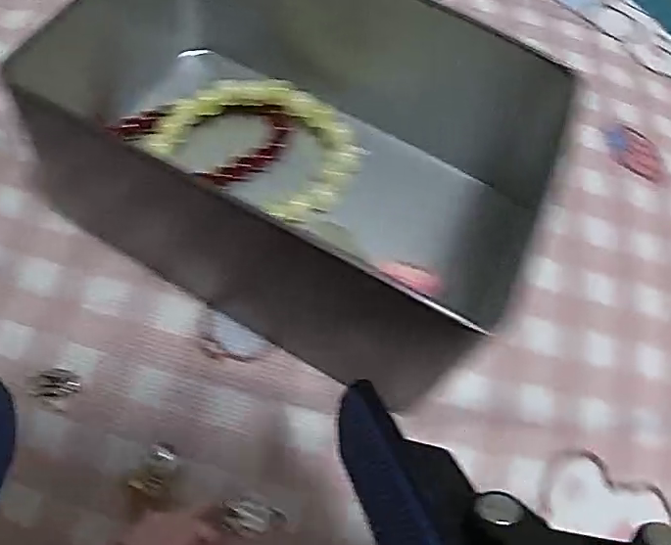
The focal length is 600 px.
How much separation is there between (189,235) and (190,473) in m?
0.068

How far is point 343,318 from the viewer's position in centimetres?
14.5

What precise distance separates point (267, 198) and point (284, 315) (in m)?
0.056

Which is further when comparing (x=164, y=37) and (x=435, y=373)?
(x=164, y=37)

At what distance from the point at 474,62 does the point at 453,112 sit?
2.5 cm

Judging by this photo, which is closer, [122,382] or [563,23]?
[122,382]

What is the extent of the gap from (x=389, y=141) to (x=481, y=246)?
5.2cm

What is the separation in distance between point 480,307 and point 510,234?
2.9 cm

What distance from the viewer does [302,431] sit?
17.3 centimetres

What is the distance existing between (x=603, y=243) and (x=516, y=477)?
0.096m

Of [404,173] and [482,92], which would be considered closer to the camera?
[482,92]

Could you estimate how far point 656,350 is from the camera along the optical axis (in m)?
0.202

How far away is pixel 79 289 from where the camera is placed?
18.1 centimetres

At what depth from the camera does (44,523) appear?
14.7 centimetres

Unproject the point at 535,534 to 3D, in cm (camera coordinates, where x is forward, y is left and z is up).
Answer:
(7.7, -3.0, -3.6)

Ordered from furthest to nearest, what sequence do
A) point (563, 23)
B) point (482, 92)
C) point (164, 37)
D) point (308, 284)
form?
point (563, 23) > point (164, 37) > point (482, 92) > point (308, 284)

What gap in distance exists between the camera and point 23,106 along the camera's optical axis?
13.8 centimetres

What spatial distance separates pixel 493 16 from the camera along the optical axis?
0.269 m

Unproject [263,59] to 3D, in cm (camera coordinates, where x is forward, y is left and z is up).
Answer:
(22.0, 2.5, 8.1)

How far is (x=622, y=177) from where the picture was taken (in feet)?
0.772

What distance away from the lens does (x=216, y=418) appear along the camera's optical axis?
0.558 ft

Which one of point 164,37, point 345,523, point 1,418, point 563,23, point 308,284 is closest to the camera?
point 1,418

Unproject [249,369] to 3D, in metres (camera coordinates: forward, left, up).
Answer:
(0.179, 0.025, -0.029)
